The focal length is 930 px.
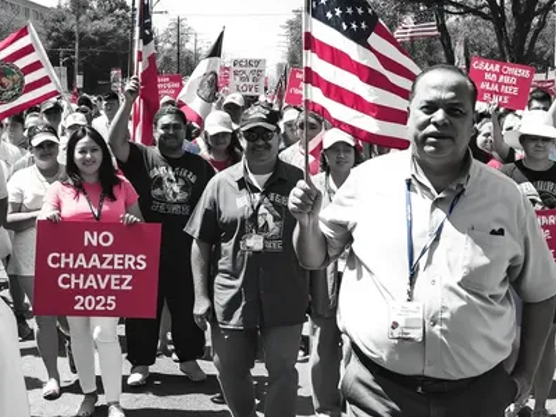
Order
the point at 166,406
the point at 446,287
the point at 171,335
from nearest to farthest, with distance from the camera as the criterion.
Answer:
1. the point at 446,287
2. the point at 166,406
3. the point at 171,335

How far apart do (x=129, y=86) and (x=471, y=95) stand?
15.3 feet

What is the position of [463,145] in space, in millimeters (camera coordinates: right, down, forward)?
(660, -225, 3325)

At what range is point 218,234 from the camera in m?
5.65

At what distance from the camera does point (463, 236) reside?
327 centimetres

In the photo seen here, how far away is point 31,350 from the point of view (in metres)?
8.25

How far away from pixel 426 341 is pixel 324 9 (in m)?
1.69

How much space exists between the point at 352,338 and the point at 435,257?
45cm

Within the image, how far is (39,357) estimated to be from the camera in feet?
26.3

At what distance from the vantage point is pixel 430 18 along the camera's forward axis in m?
38.2

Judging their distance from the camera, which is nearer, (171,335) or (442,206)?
(442,206)

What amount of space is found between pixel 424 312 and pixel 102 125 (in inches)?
357

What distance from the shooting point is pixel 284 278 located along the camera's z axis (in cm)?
546

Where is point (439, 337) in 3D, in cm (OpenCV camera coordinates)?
(55, 44, 320)

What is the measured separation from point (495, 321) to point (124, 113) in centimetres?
440

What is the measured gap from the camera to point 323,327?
618 centimetres

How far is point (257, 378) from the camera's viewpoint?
7.45 m

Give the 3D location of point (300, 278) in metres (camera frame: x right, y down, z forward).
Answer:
(0.14, 0.42, 5.52)

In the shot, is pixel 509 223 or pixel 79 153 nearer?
pixel 509 223

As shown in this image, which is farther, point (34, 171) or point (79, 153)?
point (34, 171)

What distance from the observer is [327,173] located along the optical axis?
261 inches

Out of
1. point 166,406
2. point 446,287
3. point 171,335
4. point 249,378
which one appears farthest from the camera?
point 171,335

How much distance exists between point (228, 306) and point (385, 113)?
1812 millimetres
